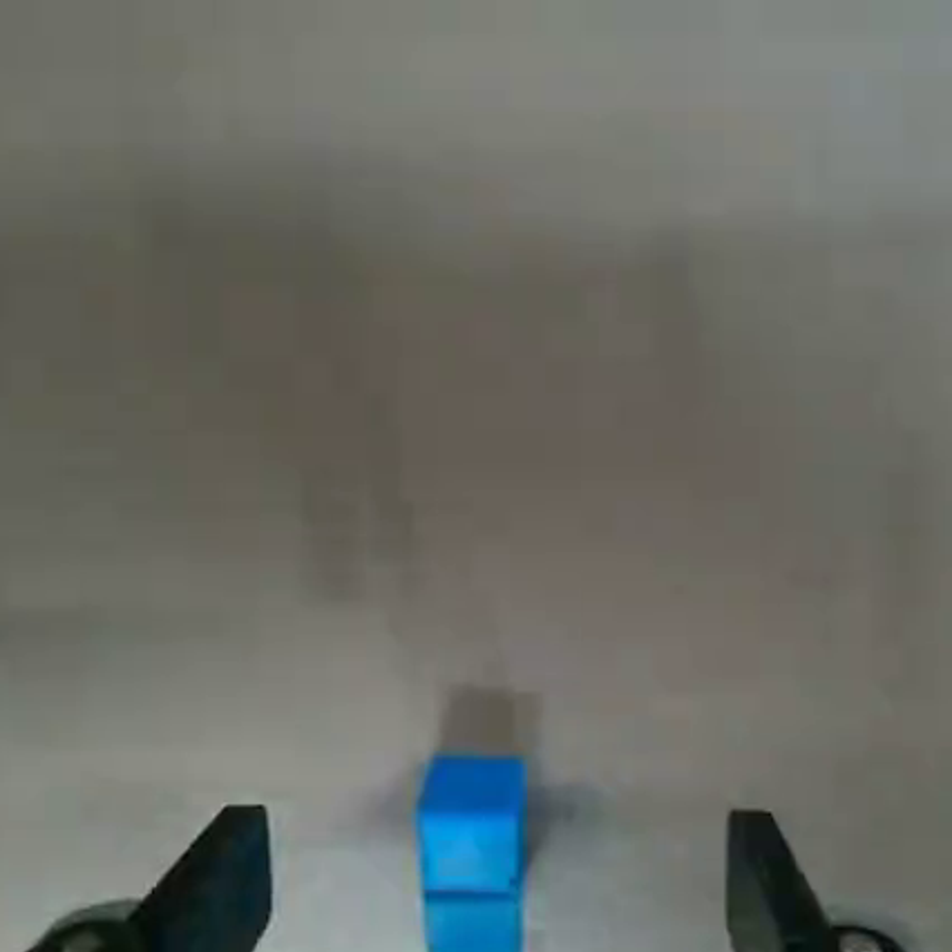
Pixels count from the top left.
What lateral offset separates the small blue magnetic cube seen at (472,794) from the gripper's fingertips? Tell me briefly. About 0.7 centimeters left.
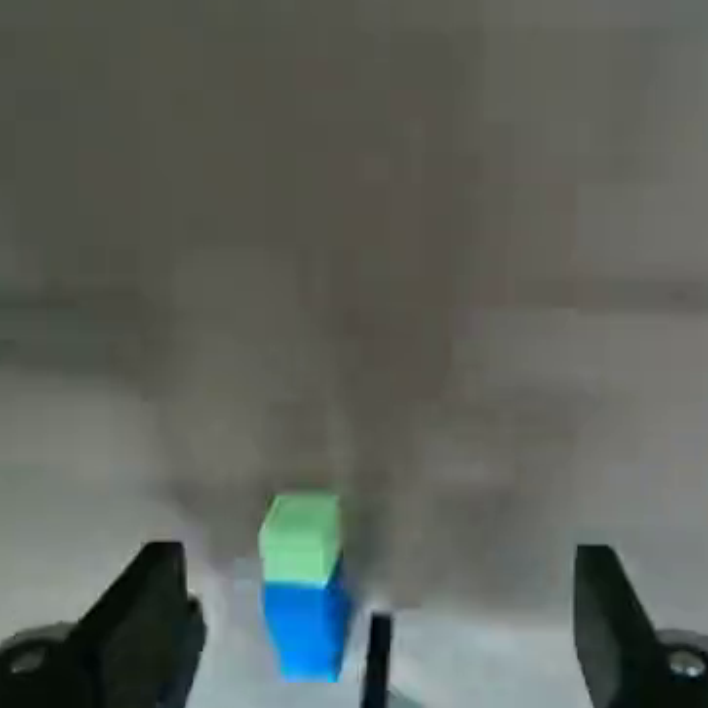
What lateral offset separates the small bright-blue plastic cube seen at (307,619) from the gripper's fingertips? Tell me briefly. About 3.0 centimeters left.
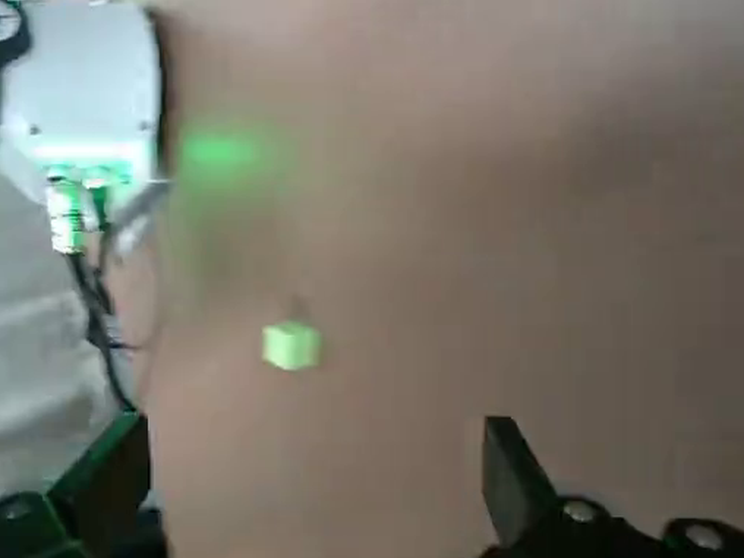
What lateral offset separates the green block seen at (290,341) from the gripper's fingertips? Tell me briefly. About 2.7 centimeters left.
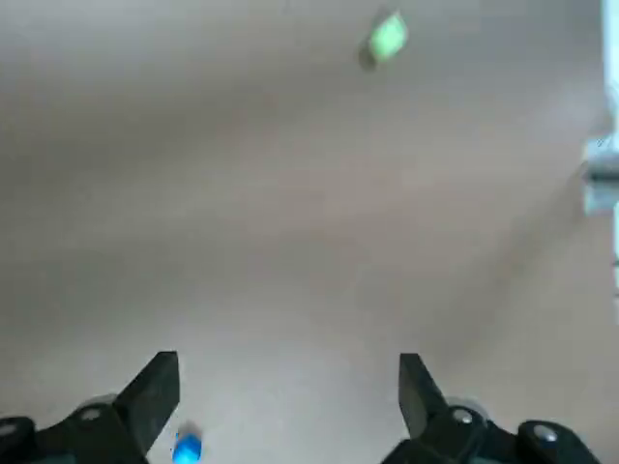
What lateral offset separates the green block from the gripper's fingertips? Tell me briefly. About 7.0 centimeters right.
